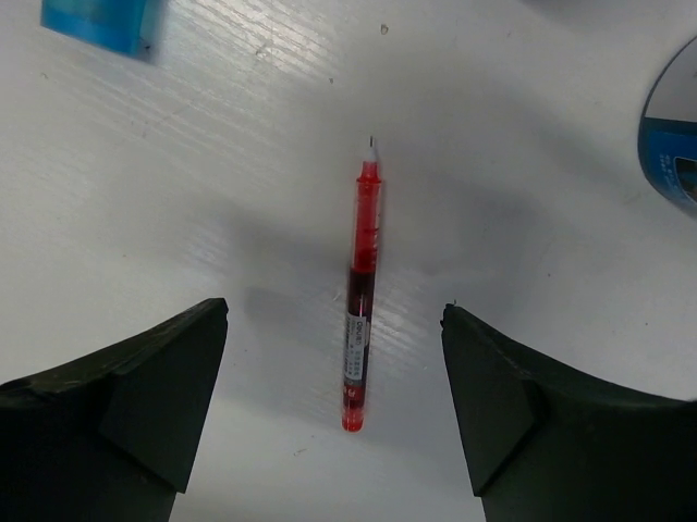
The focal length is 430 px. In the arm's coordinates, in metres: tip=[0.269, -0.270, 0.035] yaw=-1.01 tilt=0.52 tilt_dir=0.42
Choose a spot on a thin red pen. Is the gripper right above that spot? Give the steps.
Thin red pen: pixel (361, 294)
Going straight down, the gripper lands at: (329, 288)
Offset right in the picture ≈ 0.012 m
Offset up in the picture ≈ 0.001 m
Picture right, in the arm's axes = (cos(yaw), sin(yaw)) = (cos(-1.01), sin(-1.01)) = (0.532, -0.847)
Picture up, in the arm's axes = (-sin(yaw), cos(yaw)) = (0.847, 0.532)
Move = offset right × picture right + offset up × picture up = 0.012 × (0.532, -0.847) + 0.001 × (0.847, 0.532) = (0.007, -0.010) m
Goal = tip + move = (0.269, -0.270) + (0.007, -0.010) = (0.276, -0.280) m
Distance to move = √(0.007² + (-0.010)²) = 0.012 m
Lined up (within 0.02 m)? 0.012 < 0.02, so yes
